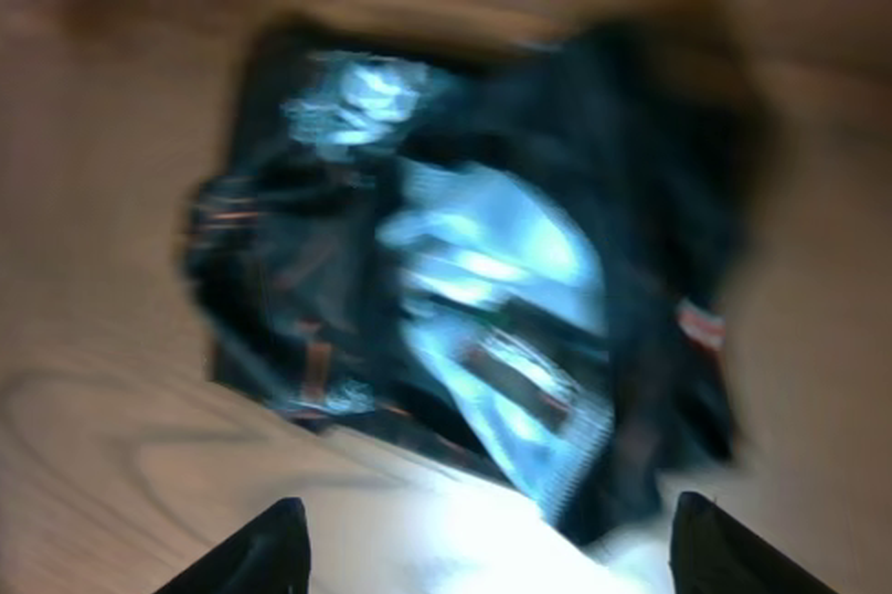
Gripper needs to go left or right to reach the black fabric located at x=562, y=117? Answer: right
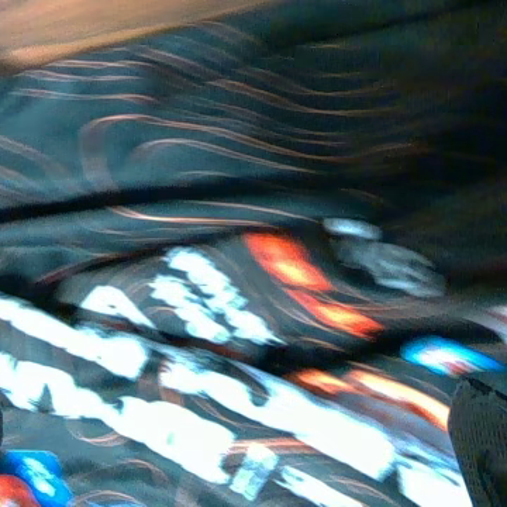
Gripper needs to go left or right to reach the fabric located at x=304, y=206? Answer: right
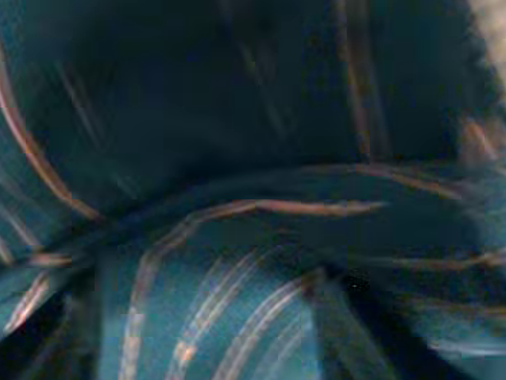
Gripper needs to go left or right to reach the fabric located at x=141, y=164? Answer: left
